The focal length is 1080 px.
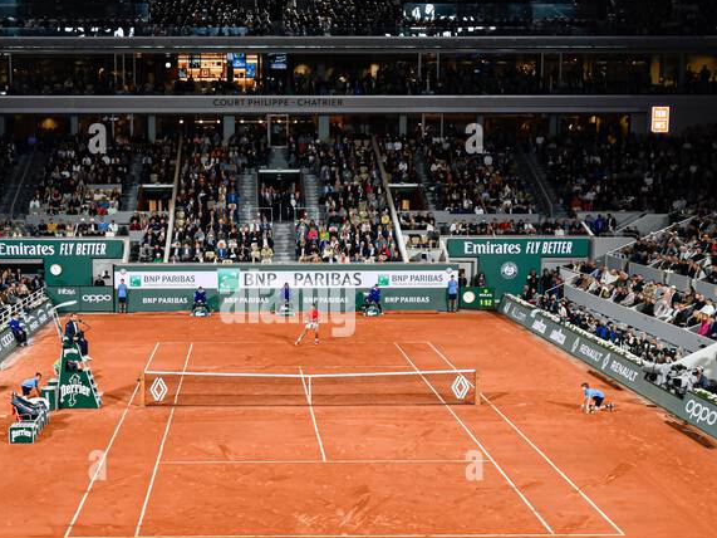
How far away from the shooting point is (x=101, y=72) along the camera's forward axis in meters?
65.5

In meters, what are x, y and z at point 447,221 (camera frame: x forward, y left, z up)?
(57.34, -4.60, 2.39)

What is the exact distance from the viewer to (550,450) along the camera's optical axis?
87.7 ft

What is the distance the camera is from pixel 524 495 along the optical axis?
2287 cm

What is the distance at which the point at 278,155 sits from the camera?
63658 millimetres

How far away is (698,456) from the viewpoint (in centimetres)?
2619

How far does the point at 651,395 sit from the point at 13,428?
18.1m

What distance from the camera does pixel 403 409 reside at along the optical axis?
31.0 metres

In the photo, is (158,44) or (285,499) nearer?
(285,499)

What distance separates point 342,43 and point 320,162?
6.85m

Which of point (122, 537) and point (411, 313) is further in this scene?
point (411, 313)

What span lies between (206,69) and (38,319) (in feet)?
81.4

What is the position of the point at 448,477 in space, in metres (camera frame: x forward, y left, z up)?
(24.06, -2.01, -4.64)

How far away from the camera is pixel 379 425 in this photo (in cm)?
2877

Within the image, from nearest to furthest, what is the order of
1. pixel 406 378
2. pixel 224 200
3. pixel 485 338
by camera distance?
pixel 406 378 < pixel 485 338 < pixel 224 200

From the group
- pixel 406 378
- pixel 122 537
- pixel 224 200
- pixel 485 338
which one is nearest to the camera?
pixel 122 537

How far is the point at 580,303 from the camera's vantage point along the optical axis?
4628 centimetres

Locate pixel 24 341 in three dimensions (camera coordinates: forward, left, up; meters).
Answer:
(41.31, 12.98, -2.79)

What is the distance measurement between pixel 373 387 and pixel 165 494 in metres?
12.6

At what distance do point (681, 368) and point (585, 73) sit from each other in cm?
3889

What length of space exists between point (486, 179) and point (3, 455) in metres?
39.9

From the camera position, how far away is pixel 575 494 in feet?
75.7
